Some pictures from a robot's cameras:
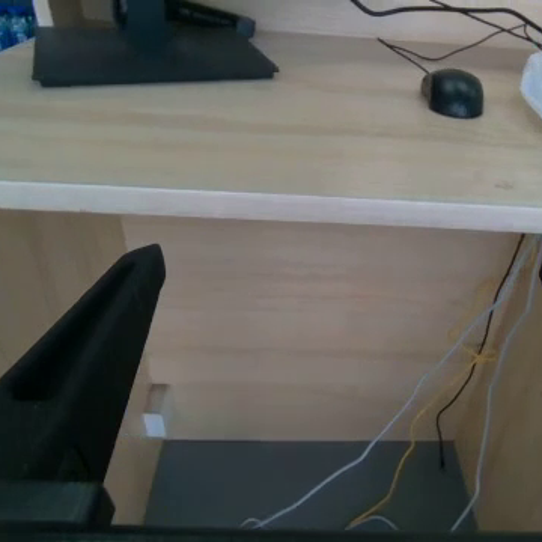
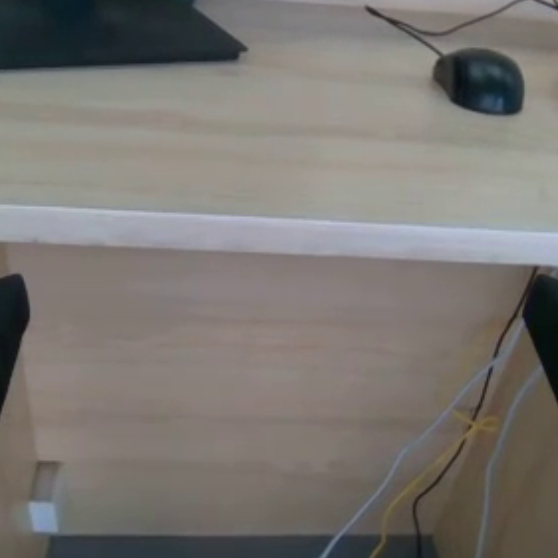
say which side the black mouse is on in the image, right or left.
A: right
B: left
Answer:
A: right
